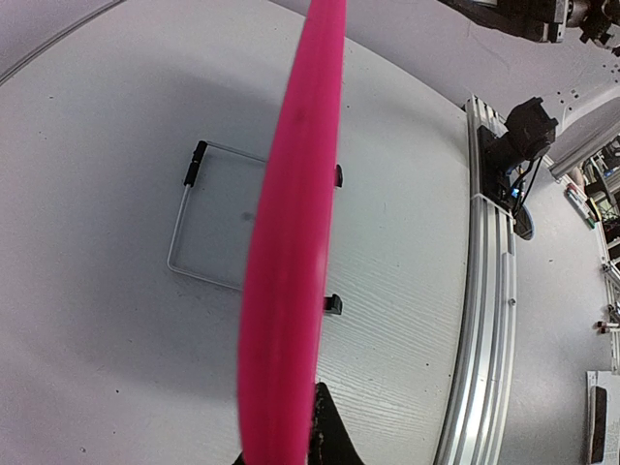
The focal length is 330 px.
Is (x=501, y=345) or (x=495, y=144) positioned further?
(x=495, y=144)

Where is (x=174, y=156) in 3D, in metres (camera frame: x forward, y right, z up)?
(0.341, -0.140, 0.077)

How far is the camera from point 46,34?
13.98 inches

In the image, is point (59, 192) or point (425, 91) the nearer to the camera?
point (59, 192)

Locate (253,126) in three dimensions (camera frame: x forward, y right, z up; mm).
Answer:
(397, -60, 125)

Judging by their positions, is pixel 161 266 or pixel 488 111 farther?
pixel 488 111

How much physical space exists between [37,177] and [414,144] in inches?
20.54

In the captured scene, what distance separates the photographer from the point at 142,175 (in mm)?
318

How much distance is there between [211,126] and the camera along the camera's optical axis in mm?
376

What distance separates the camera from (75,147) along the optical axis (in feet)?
0.991

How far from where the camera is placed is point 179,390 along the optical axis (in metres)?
0.243

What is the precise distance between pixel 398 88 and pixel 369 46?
0.475 ft

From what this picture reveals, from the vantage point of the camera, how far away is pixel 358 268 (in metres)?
0.358

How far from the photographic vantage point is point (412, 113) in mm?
541

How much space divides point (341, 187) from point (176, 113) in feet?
0.732

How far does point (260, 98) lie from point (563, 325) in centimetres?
62.9

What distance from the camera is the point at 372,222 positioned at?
0.394 metres
